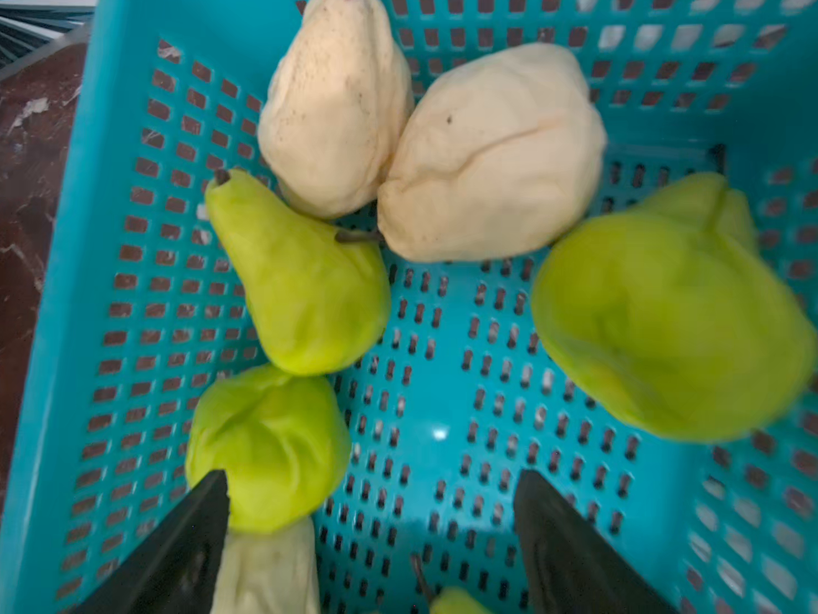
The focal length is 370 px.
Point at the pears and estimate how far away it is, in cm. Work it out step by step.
Location: (300, 289)
Opposite edges: (243, 287), (366, 236)
Size in pixels = √((366 - 243)² + (287 - 236)²) = 133 px
Physical size ≈ 5.4 cm
Depth = focal length × physical size / size in pixels = 370 × 5.4 / 133 = 15.0 cm
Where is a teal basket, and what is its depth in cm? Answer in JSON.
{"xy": [445, 387], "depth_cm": 18.4}
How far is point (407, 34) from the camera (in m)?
0.148
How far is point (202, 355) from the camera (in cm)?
18.6
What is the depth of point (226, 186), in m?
0.137
